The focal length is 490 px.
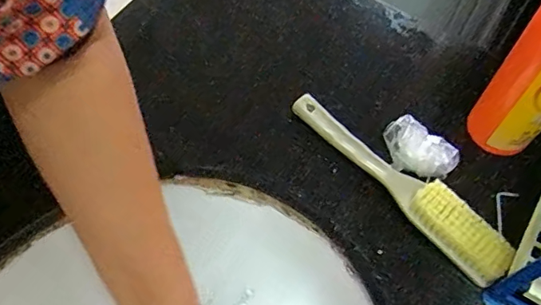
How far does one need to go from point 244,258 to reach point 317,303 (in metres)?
0.090

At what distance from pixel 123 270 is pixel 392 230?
0.220 meters

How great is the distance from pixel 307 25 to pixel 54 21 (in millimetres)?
323

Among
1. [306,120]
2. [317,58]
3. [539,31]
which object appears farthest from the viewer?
[317,58]

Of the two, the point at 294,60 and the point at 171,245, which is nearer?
the point at 171,245

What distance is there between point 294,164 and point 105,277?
19.1 centimetres

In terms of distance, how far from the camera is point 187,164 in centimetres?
45.7

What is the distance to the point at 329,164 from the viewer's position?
1.484 ft

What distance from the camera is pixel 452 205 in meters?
0.396

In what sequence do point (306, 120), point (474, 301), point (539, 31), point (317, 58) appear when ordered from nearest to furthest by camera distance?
point (539, 31) < point (474, 301) < point (306, 120) < point (317, 58)

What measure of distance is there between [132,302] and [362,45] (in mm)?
349

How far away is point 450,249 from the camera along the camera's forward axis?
15.58 inches

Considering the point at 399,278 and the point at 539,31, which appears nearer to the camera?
the point at 539,31

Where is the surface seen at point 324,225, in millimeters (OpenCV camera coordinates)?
(48, 65, 433)

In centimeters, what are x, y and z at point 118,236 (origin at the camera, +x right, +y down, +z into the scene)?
(-11.0, 6.1, 35.4)

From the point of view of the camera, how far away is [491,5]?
104.8 cm

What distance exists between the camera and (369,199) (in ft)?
1.416

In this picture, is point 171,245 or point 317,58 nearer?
point 171,245

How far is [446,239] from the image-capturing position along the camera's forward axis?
1.295 feet

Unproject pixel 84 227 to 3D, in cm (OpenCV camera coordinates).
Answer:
(-13.5, 5.5, 35.5)

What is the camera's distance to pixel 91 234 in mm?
355

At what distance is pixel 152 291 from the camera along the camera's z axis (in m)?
0.357

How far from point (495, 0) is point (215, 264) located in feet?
2.793
